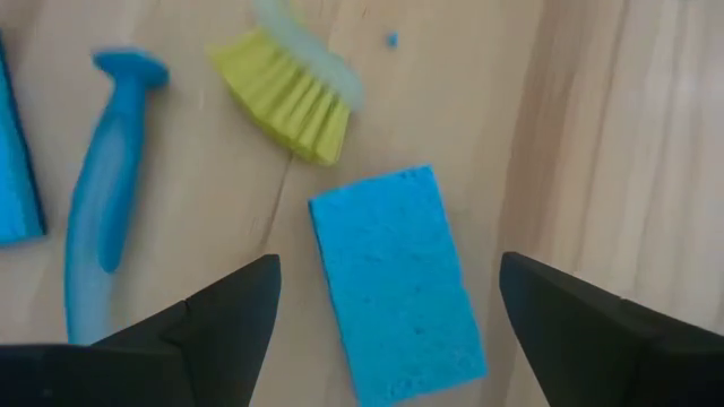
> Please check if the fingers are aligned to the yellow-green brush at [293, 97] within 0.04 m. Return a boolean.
false
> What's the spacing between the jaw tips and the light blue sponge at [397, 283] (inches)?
about 2.5 in
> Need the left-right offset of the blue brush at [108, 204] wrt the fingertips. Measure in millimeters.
115 mm to the left
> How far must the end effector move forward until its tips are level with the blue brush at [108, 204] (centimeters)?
about 4.6 cm
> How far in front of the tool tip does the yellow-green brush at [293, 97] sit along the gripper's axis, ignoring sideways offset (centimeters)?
about 6.5 cm
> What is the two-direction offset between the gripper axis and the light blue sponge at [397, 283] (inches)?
0.3 in to the right and 1.5 in down
